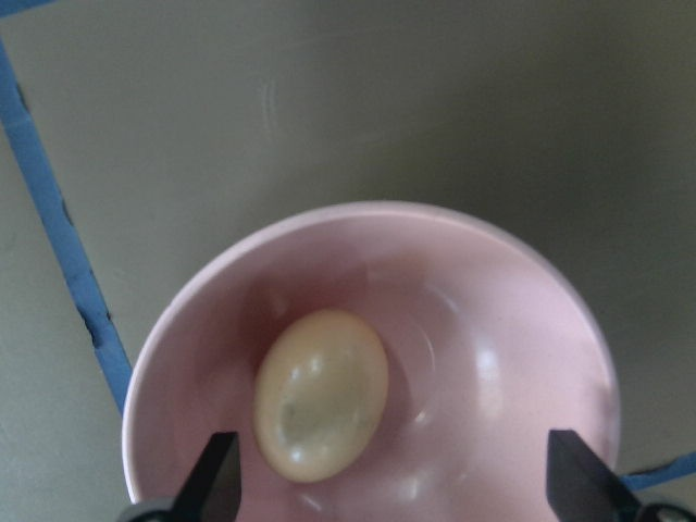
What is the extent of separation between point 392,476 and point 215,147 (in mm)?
135

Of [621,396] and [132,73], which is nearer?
[132,73]

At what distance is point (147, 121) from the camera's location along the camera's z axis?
0.170 m

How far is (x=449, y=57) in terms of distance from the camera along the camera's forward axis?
0.565 ft

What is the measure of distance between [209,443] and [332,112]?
0.112 metres

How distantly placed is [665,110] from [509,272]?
9.7 centimetres

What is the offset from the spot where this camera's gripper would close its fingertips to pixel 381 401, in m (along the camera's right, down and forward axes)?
(-0.003, -0.012, 0.005)

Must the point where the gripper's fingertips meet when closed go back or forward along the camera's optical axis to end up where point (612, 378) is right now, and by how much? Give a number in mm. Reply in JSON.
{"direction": "back", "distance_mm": 23}

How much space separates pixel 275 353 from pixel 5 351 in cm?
10.3

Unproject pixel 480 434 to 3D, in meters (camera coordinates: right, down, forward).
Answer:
(0.046, 0.063, 0.180)

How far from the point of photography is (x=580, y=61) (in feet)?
0.575

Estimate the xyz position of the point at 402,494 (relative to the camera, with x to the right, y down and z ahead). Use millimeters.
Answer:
(18, 86, 184)

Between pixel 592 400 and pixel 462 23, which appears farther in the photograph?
pixel 462 23

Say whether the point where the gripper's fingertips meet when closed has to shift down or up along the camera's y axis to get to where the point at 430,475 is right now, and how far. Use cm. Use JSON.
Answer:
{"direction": "down", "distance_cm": 2.1}

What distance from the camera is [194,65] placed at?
16.8 centimetres

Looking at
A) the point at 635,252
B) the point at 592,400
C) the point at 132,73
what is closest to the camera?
the point at 592,400

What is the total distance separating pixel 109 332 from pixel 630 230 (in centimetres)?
19.6

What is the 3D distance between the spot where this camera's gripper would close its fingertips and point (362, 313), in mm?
44

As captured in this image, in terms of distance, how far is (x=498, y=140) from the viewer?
0.586ft

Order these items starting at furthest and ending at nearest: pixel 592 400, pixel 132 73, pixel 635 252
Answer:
1. pixel 635 252
2. pixel 132 73
3. pixel 592 400

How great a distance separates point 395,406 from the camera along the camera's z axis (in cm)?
18.7

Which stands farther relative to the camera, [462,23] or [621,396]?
[621,396]

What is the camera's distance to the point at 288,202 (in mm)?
177

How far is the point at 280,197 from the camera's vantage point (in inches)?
6.95

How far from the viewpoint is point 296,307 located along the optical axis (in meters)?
0.171

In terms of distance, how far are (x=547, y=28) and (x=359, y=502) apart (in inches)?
7.09

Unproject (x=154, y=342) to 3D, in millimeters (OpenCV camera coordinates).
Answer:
(-50, 21, 126)
